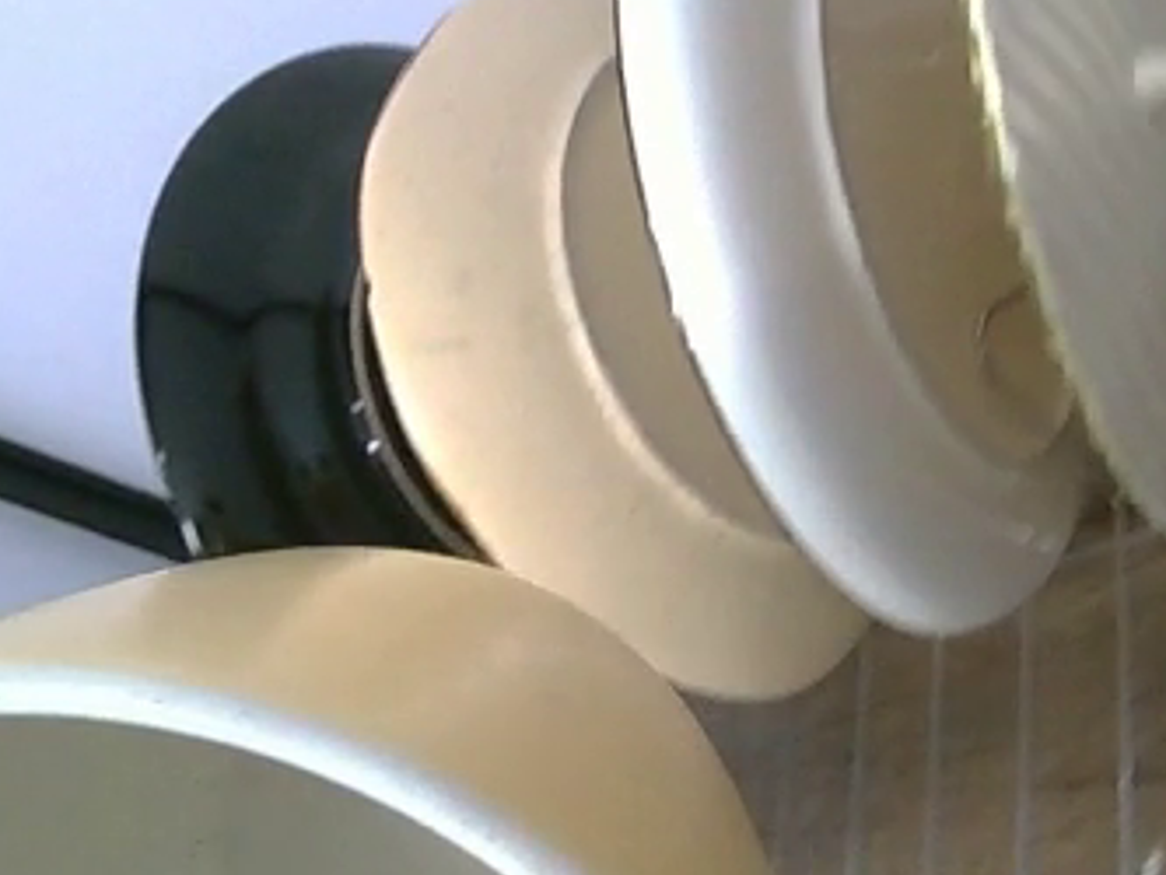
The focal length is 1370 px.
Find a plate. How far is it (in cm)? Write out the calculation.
Pixel: (551, 397)
Edges: (439, 27), (701, 691)
Apparent size = √((701 − 439)² + (691 − 27)²) = 714 px
Actual size ≈ 16.7 cm
Depth = focal length × actual size ÷ apparent size = 1370 × 16.7 ÷ 714 = 32.0 cm
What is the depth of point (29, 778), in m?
0.114
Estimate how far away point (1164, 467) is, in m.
0.242
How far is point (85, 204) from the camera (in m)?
0.605
